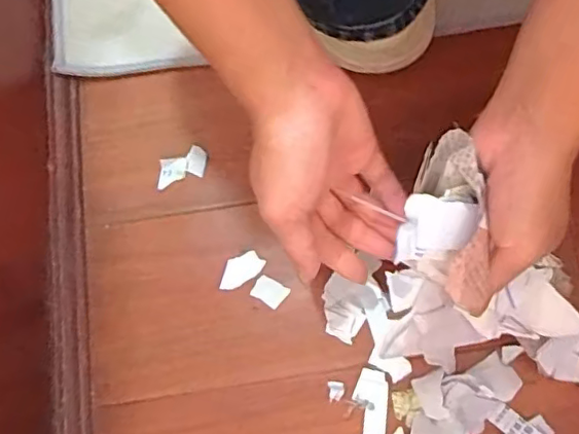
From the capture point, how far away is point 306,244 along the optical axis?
1.092 ft

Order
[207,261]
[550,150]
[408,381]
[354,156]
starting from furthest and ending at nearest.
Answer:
[207,261]
[408,381]
[354,156]
[550,150]

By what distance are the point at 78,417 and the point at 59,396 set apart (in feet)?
0.064

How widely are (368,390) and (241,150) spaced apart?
0.199 meters

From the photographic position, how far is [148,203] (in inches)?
18.61

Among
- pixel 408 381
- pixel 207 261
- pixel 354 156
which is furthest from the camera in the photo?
pixel 207 261

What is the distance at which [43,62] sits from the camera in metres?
0.492

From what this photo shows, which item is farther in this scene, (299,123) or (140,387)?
(140,387)

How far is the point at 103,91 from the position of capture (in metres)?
0.497

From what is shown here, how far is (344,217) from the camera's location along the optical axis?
38.0cm

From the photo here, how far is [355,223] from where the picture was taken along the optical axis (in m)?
0.378

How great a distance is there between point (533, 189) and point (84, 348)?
0.328 meters

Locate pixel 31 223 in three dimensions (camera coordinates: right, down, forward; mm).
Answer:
(-173, 5, 445)

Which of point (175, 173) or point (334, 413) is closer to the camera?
point (334, 413)

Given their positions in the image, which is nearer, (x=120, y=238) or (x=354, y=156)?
(x=354, y=156)

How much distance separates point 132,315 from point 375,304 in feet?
0.571

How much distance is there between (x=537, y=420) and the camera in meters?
0.396

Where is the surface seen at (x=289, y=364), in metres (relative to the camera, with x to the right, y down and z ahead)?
(0.001, 0.105, 0.432)

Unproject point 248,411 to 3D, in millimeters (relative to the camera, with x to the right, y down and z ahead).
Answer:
(-27, 136, 429)

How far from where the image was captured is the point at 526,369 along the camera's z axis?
15.98 inches

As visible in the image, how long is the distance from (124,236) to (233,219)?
0.080 m

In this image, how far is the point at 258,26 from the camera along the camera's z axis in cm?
28.0

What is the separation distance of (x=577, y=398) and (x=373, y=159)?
8.66 inches
